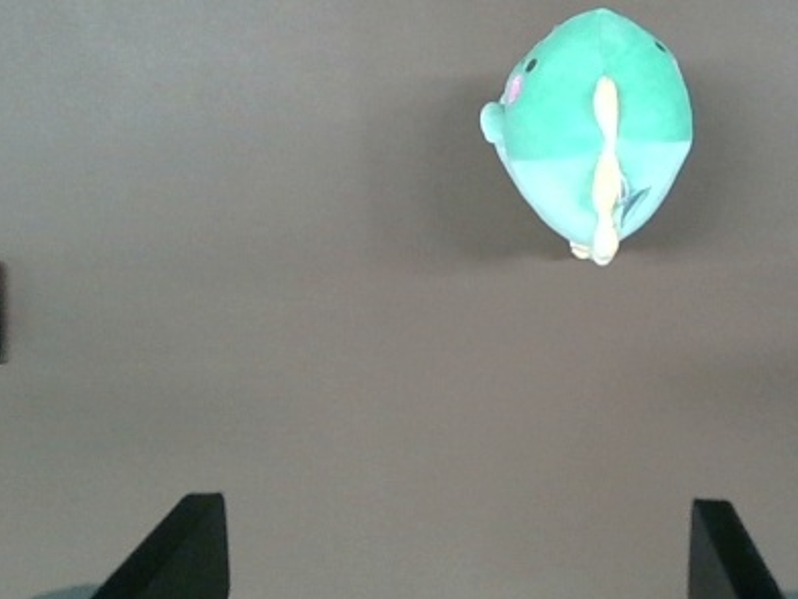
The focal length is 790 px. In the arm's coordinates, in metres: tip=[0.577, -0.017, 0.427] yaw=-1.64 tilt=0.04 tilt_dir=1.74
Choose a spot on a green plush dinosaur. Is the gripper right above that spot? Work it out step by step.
Green plush dinosaur: pixel (587, 127)
Where the gripper would land: (518, 240)
Error right in the picture ≈ 0.040 m
Error up in the picture ≈ 0.082 m
Picture right, in the arm's axes = (cos(yaw), sin(yaw)) = (cos(-1.64), sin(-1.64)) = (-0.069, -0.998)
Picture up, in the arm's axes = (-sin(yaw), cos(yaw)) = (0.998, -0.069)
Move = error right · picture right + error up · picture up = 0.040 · (-0.069, -0.998) + 0.082 · (0.998, -0.069) = (0.079, -0.046) m
Target = tip + move = (0.577, -0.017) + (0.079, -0.046) = (0.656, -0.063) m
Distance to move = √(0.079² + (-0.046)²) = 0.091 m
Lined up (within 0.02 m)? 0.091 ≥ 0.02, so no
